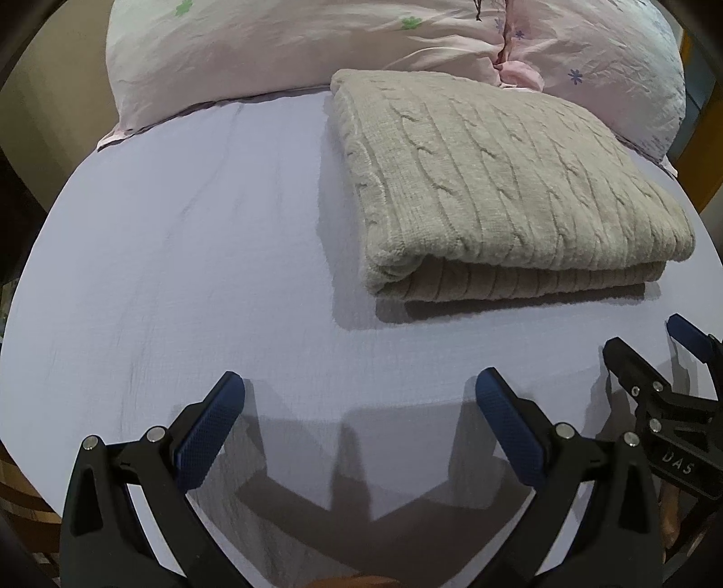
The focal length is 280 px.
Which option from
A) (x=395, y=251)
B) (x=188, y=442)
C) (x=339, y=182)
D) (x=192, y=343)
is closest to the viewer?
(x=188, y=442)

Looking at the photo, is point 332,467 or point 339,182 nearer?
point 332,467

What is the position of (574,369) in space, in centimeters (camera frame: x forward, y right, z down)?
(9.9, 10.2, 3.5)

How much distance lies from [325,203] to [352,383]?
9.6 cm

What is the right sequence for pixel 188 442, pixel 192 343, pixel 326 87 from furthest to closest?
pixel 326 87, pixel 192 343, pixel 188 442

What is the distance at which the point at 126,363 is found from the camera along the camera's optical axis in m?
0.102

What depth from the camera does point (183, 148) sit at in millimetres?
190

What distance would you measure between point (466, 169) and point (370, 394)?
0.095m

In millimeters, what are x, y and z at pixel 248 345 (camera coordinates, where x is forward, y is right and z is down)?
(109, -46, 21)

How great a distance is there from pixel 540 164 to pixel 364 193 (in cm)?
9.0

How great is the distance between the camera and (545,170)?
0.101m

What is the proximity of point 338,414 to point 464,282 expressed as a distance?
0.069m

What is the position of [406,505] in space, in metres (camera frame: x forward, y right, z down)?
(0.079, 0.017, 0.076)

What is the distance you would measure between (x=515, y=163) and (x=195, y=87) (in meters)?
0.332

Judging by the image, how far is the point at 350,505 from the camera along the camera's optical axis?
0.080 metres

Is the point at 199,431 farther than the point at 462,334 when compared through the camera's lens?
No

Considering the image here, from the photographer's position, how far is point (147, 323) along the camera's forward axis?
11.2 centimetres

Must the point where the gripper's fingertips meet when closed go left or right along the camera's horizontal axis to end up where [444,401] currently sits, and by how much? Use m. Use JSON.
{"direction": "right", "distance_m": 0.033}

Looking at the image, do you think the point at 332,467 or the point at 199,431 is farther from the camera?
the point at 332,467

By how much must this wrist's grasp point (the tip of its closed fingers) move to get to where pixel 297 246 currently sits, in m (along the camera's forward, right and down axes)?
(0.002, -0.029, -0.059)

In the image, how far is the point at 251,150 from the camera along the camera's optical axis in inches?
6.96

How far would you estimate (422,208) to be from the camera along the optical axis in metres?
0.088

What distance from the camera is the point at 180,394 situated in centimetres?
9.7

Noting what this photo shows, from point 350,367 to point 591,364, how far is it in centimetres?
11.9

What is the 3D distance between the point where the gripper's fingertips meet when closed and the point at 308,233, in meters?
0.071

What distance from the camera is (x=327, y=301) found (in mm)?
118

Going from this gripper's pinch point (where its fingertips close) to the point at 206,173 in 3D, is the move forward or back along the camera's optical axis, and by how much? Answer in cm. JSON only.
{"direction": "forward", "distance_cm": 3.5}
